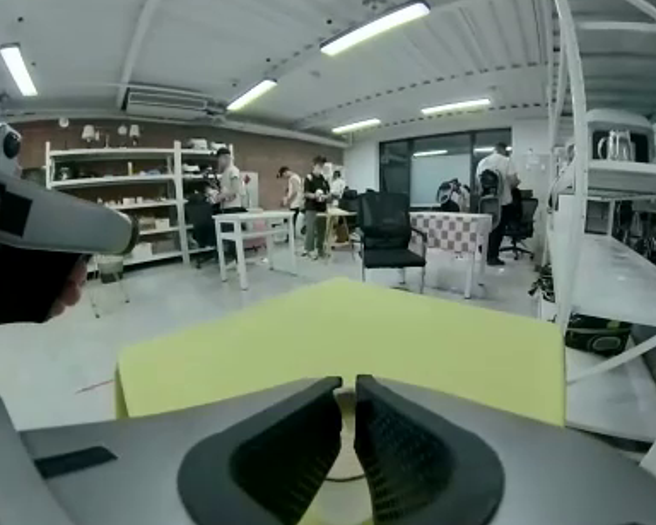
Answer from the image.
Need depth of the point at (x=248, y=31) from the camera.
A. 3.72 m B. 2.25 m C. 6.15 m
B
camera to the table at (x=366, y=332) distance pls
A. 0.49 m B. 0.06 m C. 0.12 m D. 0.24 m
A
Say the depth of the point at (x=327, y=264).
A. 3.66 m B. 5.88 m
A
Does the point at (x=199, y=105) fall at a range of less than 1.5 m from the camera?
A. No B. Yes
A
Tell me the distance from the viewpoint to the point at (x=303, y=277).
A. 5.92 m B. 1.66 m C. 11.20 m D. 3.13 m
D
